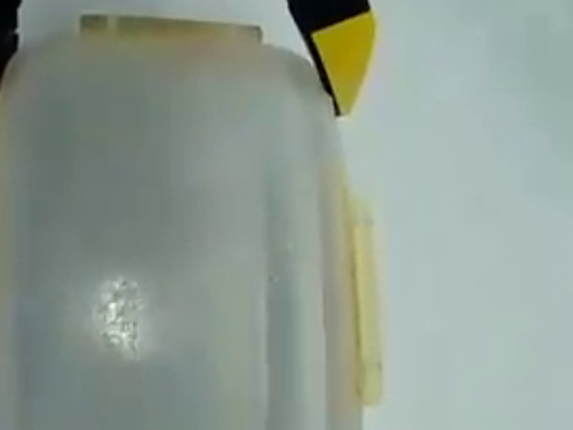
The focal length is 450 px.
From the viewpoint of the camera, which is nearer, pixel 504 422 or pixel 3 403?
pixel 3 403

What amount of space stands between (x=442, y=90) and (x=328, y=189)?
0.647 feet

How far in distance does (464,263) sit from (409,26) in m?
0.17

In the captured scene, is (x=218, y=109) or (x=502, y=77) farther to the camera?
(x=502, y=77)

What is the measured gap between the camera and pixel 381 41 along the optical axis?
28.3 centimetres

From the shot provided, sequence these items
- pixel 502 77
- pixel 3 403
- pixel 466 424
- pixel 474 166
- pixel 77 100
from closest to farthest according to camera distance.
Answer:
pixel 3 403
pixel 77 100
pixel 466 424
pixel 474 166
pixel 502 77

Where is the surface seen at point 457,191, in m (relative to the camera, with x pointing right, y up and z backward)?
(0.105, 0.014, -0.256)

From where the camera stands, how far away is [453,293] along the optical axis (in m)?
0.23

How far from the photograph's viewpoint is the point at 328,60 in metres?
0.13

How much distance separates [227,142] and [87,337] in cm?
6.4

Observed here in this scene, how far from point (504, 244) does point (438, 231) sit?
56 millimetres

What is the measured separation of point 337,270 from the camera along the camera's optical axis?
12.5 cm

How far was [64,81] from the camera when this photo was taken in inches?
4.52

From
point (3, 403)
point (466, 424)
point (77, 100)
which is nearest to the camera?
point (3, 403)

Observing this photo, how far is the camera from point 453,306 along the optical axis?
0.745 ft

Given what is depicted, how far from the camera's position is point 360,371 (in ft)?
0.40

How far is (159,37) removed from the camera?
13.0cm

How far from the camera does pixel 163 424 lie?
94 millimetres

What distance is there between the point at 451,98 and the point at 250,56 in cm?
19.7

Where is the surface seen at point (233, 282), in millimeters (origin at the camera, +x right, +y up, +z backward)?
(-13, -17, -110)

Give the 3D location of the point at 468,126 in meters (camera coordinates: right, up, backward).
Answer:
(0.127, 0.058, -0.282)

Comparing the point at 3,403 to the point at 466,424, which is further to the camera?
the point at 466,424
